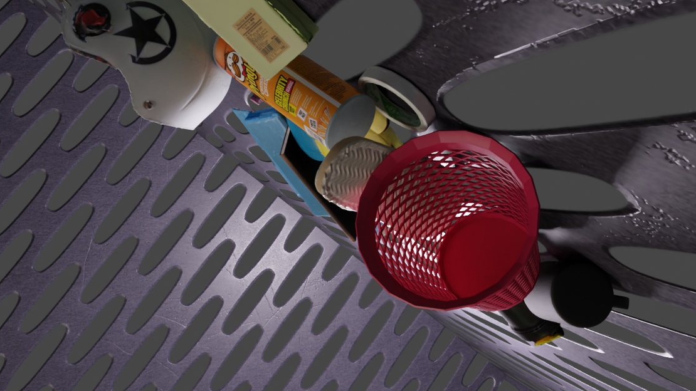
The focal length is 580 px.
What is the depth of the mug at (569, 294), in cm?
73.1
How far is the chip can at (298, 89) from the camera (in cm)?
69.1
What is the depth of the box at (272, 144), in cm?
99.2
